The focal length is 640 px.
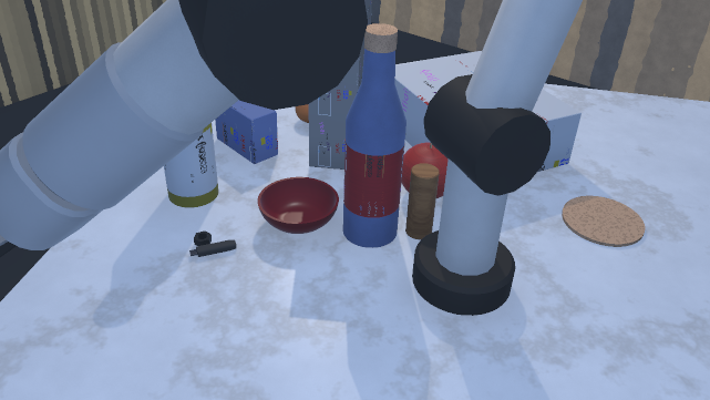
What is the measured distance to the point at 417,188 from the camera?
0.66 meters

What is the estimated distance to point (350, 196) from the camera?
65.4 centimetres

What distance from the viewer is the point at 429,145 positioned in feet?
2.40

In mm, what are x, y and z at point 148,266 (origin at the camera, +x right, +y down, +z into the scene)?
(-205, 66, 646)

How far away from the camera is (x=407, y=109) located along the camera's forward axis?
2.768 feet

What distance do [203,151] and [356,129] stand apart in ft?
0.62

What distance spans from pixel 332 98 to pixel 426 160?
0.443 feet

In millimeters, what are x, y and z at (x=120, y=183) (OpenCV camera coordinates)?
(-121, -9, 331)

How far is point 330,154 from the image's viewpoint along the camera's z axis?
2.600 feet

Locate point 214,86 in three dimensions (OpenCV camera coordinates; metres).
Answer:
(-0.066, -0.053, 0.299)

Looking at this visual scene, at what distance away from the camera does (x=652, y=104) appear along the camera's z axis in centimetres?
98.9

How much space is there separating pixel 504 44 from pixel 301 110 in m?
0.44

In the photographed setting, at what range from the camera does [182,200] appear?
723 mm

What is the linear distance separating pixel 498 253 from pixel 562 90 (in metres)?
0.50

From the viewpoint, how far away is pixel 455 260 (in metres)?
0.59

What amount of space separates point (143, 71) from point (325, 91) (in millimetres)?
85

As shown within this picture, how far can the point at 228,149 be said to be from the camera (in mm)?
836
